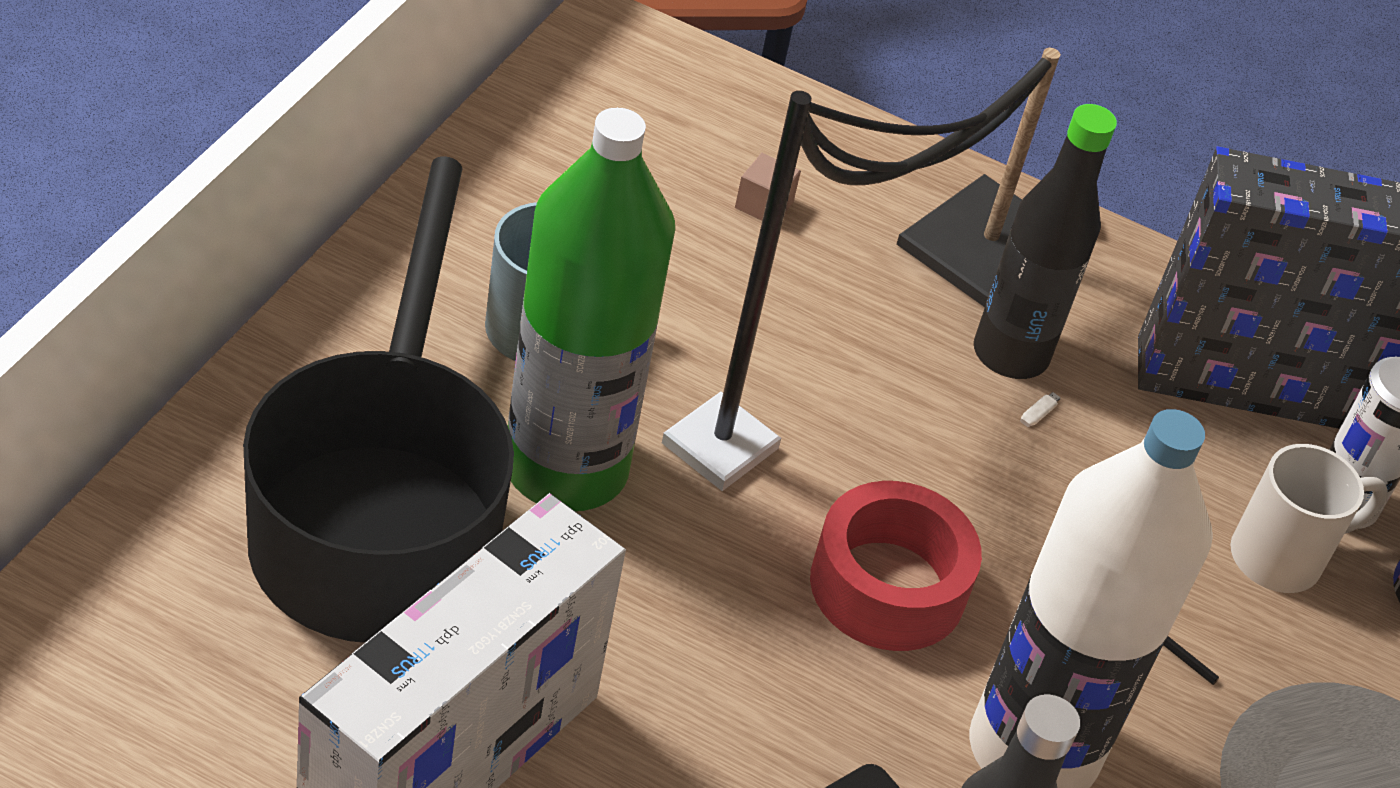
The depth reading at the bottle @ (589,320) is 1.4 metres.
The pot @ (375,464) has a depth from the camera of 1.6 metres.
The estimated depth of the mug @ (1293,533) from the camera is 1.6 metres.
